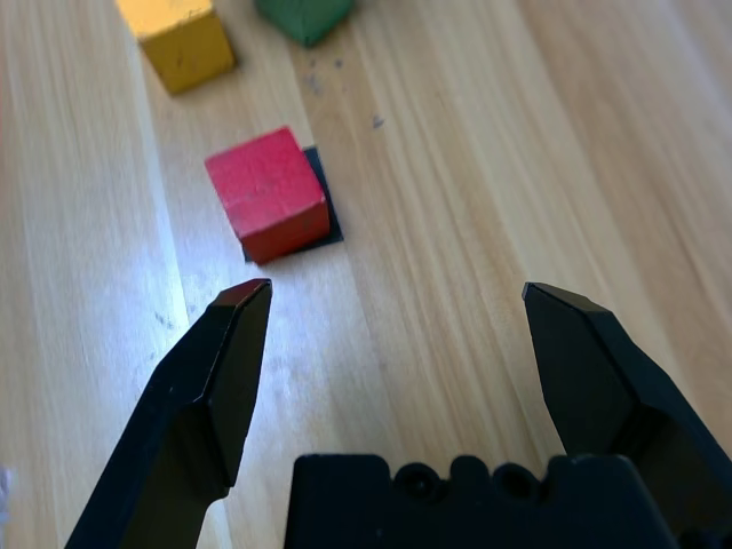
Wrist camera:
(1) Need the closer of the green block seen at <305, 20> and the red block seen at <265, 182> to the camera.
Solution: the red block
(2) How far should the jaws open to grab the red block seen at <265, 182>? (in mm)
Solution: approx. 40 mm
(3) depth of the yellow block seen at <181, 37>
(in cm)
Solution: approx. 21.8 cm
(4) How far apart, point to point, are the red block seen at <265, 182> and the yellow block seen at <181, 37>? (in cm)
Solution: approx. 9.4 cm
